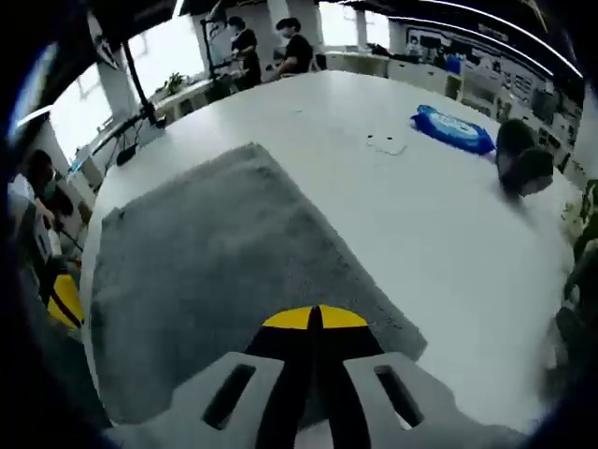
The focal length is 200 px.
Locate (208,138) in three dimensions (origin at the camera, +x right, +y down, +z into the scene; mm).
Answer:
(-222, -172, 367)

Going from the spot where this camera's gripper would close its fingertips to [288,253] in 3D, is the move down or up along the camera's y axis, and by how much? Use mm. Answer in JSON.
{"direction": "up", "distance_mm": 24}

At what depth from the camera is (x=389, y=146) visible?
0.28 meters

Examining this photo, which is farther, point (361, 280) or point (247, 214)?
point (247, 214)

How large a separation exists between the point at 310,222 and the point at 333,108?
0.34m

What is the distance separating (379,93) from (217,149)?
0.49m

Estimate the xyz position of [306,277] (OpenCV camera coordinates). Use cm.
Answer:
(-0.3, 4.8, 15.4)

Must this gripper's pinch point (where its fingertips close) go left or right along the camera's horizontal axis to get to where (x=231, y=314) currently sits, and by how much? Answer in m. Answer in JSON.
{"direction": "left", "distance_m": 0.075}

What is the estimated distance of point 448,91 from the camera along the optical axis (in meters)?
1.52

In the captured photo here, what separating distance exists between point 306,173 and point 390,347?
8.25 inches

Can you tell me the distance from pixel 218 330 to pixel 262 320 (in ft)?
0.13

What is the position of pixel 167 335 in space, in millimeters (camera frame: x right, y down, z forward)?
(-129, 107, 119)

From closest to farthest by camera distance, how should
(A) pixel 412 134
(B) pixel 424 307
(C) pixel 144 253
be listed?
(B) pixel 424 307, (C) pixel 144 253, (A) pixel 412 134

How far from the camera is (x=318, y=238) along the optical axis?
0.584 feet

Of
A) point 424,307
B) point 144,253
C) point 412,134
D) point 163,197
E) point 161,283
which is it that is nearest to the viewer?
point 424,307

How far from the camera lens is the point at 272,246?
176 mm

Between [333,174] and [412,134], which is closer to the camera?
[333,174]

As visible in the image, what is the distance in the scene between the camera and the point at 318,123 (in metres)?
0.35

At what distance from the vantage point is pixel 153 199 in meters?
0.25

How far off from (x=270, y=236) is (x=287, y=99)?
0.46m

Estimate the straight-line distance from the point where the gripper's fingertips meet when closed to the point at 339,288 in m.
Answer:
0.02

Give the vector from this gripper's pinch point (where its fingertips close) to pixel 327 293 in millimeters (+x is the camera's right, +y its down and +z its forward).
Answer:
(2, 3, 16)

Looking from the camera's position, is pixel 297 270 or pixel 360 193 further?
pixel 360 193

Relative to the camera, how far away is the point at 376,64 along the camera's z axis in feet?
7.01

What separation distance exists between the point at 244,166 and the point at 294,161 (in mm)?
75

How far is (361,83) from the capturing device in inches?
22.88

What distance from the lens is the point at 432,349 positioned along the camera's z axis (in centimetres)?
10.4
